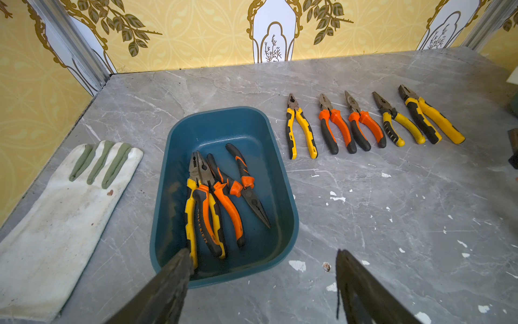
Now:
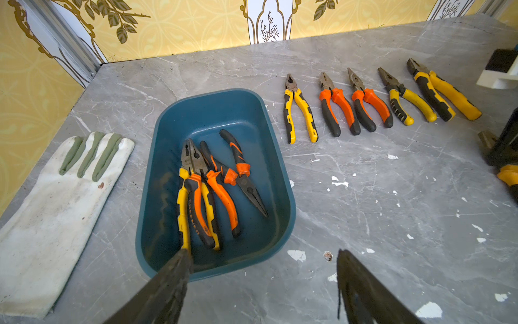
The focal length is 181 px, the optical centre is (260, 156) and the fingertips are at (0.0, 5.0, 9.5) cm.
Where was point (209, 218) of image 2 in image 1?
[215, 228]
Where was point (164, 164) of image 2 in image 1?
[173, 174]
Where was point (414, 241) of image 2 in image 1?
[405, 254]
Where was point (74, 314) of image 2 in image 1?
[82, 318]
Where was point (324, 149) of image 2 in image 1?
[323, 166]
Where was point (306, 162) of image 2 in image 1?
[306, 177]
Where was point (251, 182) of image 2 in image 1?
[255, 194]
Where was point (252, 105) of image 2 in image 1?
[257, 121]
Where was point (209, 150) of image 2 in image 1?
[215, 163]
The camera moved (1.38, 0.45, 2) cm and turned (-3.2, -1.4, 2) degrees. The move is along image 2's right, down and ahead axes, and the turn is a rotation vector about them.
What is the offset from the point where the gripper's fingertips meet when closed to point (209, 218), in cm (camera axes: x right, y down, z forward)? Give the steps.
In image 1: (215, 228)
Lens distortion: small
Corrected for the turn = (215, 228) rotated by (3.2, 1.4, -2) degrees = (223, 218)
Disparity in x = 223 - 209 = 14 px
Pixels from centre = 223 - 260 = -37 px
Depth = (focal length * move right - pixels from centre * move ahead) / disparity = (181 * 1.38 - (-37) * 2) / 14 = (249.78 - (-74)) / 14 = 323.78 / 14 = 23.1 cm
Right of the camera ~ -6.6 cm
Down from the camera ~ 7.5 cm
Offset = (right, down, depth) - fingertips = (-6.6, 7.5, 23.1) - (0.0, 5.0, 9.5) = (-6.6, 2.5, 13.6) cm
Would closing now pinch that exact spot? no
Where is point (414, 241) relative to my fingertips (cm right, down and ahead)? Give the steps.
In image 1: (405, 254)
Lens distortion: small
Corrected for the turn = (405, 254) rotated by (3.2, 1.4, -2) degrees = (411, 238)
Disparity in x = 411 - 414 = -3 px, too small to triangulate
Depth by eye ~ 21.8 cm
Right of the camera ~ 18.6 cm
Down from the camera ~ 9.6 cm
Offset = (right, down, depth) - fingertips = (18.6, 9.6, 21.8) - (0.0, 5.0, 9.5) = (18.6, 4.6, 12.3) cm
Would closing now pinch that exact spot? no
